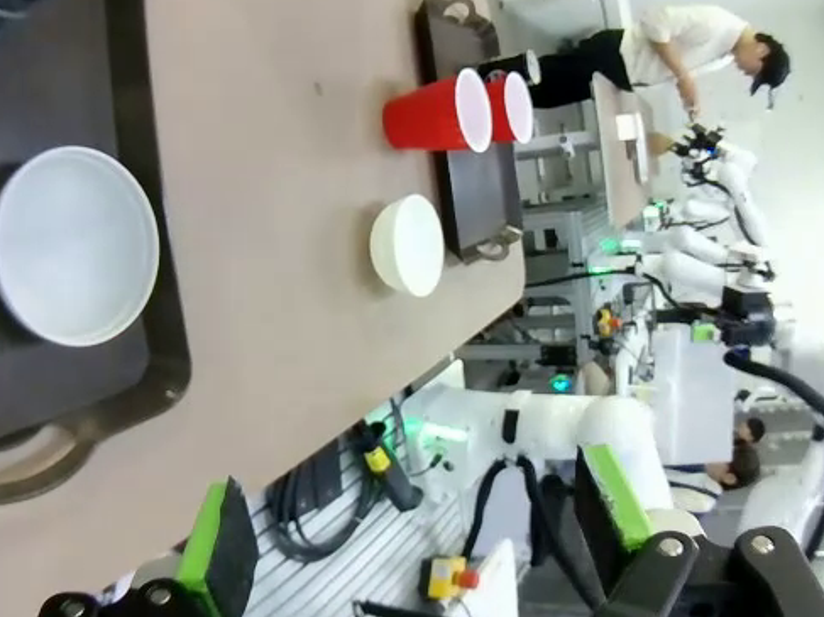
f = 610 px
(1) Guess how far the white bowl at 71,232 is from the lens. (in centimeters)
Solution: 36.2 cm
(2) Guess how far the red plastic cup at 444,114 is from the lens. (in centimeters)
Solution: 69.9 cm
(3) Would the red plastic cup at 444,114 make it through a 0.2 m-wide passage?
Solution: yep
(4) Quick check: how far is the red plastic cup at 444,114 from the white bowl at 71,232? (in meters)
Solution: 0.460 m
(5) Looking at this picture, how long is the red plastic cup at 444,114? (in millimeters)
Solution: 130 mm
